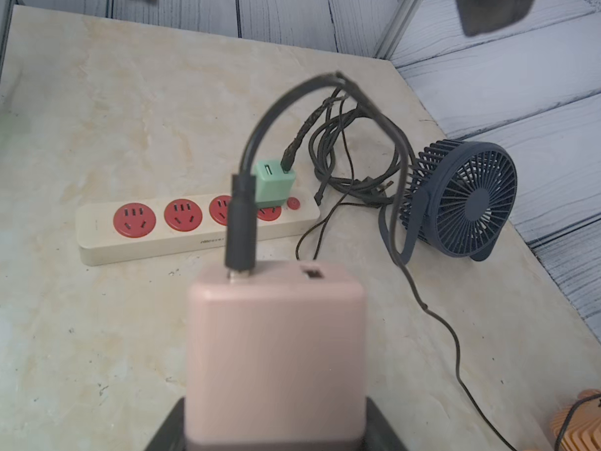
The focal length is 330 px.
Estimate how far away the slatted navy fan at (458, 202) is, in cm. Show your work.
Actual size ≈ 12.5 cm
Edges: (458, 140), (458, 256)
Size in pixels = 256 − 140 = 116 px
Distance from the camera = focal length × actual size / size in pixels = 330 × 12.5 / 116 = 35.6 cm
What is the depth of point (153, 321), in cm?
29.3
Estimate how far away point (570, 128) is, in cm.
47.1
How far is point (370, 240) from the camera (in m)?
0.419
